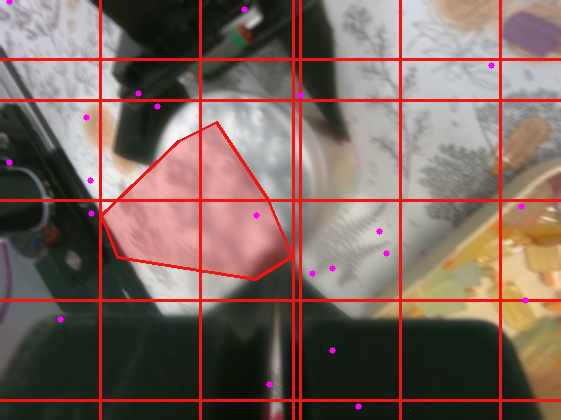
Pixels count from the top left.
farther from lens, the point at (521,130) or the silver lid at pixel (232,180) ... point at (521,130)
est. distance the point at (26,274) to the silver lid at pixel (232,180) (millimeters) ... 394
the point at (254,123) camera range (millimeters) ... 141
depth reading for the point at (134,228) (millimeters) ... 320
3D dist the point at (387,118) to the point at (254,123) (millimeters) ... 110
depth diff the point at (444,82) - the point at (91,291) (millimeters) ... -165
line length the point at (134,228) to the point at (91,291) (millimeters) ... 106
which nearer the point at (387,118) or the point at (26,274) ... point at (387,118)
